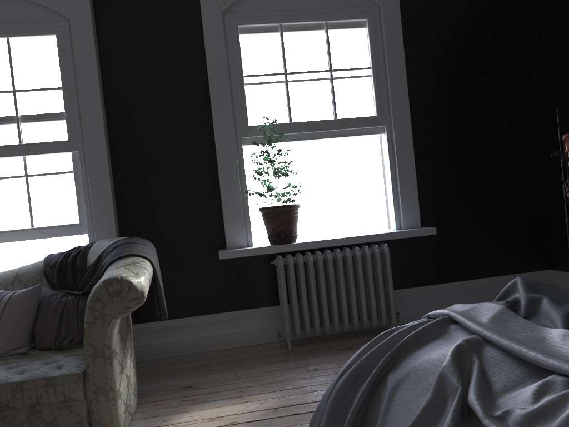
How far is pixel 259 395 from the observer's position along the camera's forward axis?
3.29 metres

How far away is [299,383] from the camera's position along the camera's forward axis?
343cm

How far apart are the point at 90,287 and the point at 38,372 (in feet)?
2.07

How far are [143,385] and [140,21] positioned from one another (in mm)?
3115

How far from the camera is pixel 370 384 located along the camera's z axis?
1.90 meters

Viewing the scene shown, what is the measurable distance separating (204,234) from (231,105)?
1188 millimetres

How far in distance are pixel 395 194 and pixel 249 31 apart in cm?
201

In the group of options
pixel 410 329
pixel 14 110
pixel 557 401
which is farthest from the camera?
pixel 14 110

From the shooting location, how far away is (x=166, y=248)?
14.7 feet

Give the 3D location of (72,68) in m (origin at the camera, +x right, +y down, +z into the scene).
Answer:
(-1.82, -1.33, 4.23)

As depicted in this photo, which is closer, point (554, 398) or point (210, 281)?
point (554, 398)

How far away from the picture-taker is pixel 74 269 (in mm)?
3622

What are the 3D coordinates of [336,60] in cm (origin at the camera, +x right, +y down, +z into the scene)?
(48, -151, 459)

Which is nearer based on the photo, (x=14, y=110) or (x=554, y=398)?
(x=554, y=398)

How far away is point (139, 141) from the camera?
4423 millimetres

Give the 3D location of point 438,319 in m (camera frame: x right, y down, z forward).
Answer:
(0.63, 0.40, 2.03)

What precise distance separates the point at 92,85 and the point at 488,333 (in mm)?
3777

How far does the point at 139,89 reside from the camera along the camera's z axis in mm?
4417

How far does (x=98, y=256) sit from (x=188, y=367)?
126 centimetres

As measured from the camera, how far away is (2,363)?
3.09m

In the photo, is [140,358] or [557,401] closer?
[557,401]

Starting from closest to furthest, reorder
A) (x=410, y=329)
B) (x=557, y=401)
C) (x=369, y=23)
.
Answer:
(x=557, y=401) → (x=410, y=329) → (x=369, y=23)

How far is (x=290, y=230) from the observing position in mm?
4339
